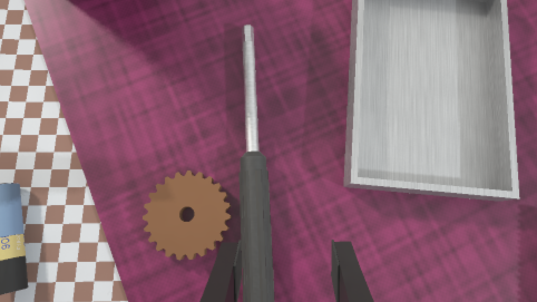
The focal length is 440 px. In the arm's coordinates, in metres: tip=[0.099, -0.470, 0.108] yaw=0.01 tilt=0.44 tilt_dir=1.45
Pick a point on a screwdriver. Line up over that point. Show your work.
Screwdriver: at (254, 200)
Spot straight below the gripper: (278, 249)
Offset right in the picture: about -0.013 m
Offset up in the picture: about 0.023 m
Picture right, in the arm's axes = (cos(yaw), sin(yaw)) = (cos(0.01), sin(0.01)) = (1.000, 0.010)
Picture up, in the arm's axes = (-sin(yaw), cos(yaw)) = (-0.010, 1.000)
Move = offset right * picture right + offset up * picture up = -0.013 * (1.000, 0.010) + 0.023 * (-0.010, 1.000) = (-0.013, 0.023) m
Goal = tip + move = (0.099, -0.470) + (-0.013, 0.023) = (0.086, -0.447) m
Length of the move = sqrt((-0.013)^2 + 0.023^2) = 0.026 m
Already lined up (within 0.02 m)? 0.026 >= 0.02, so no
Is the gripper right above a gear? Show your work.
Gear: at (173, 222)
Spot straight below the gripper: (278, 249)
Offset right in the picture: about -0.052 m
Offset up in the picture: about 0.014 m
Picture right, in the arm's axes = (cos(yaw), sin(yaw)) = (cos(0.01), sin(0.01)) = (1.000, 0.010)
Picture up, in the arm's axes = (-sin(yaw), cos(yaw)) = (-0.010, 1.000)
Move = offset right * picture right + offset up * picture up = -0.052 * (1.000, 0.010) + 0.014 * (-0.010, 1.000) = (-0.052, 0.013) m
Goal = tip + move = (0.099, -0.470) + (-0.052, 0.013) = (0.047, -0.457) m
Length of the move = sqrt((-0.052)^2 + 0.013^2) = 0.054 m
Lined up (within 0.02 m)? 0.054 >= 0.02, so no
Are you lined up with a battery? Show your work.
Battery: at (6, 239)
Spot straight below the gripper: (278, 249)
Offset right in the picture: about -0.128 m
Offset up in the picture: about 0.006 m
Picture right, in the arm's axes = (cos(yaw), sin(yaw)) = (cos(0.01), sin(0.01)) = (1.000, 0.010)
Picture up, in the arm's axes = (-sin(yaw), cos(yaw)) = (-0.010, 1.000)
Move = offset right * picture right + offset up * picture up = -0.128 * (1.000, 0.010) + 0.006 * (-0.010, 1.000) = (-0.128, 0.005) m
Goal = tip + move = (0.099, -0.470) + (-0.128, 0.005) = (-0.029, -0.465) m
Length of the move = sqrt((-0.128)^2 + 0.005^2) = 0.128 m
Lined up (within 0.02 m)? 0.128 >= 0.02, so no
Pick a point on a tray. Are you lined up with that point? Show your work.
Tray: at (430, 88)
Spot straight below the gripper: (278, 249)
Offset right in the picture: about 0.085 m
Offset up in the picture: about 0.084 m
Picture right, in the arm's axes = (cos(yaw), sin(yaw)) = (cos(0.01), sin(0.01)) = (1.000, 0.010)
Picture up, in the arm's axes = (-sin(yaw), cos(yaw)) = (-0.010, 1.000)
Move = offset right * picture right + offset up * picture up = 0.085 * (1.000, 0.010) + 0.084 * (-0.010, 1.000) = (0.084, 0.085) m
Goal = tip + move = (0.099, -0.470) + (0.084, 0.085) = (0.183, -0.385) m
Length of the move = sqrt(0.084^2 + 0.085^2) = 0.120 m
Lined up (within 0.02 m)? 0.120 >= 0.02, so no
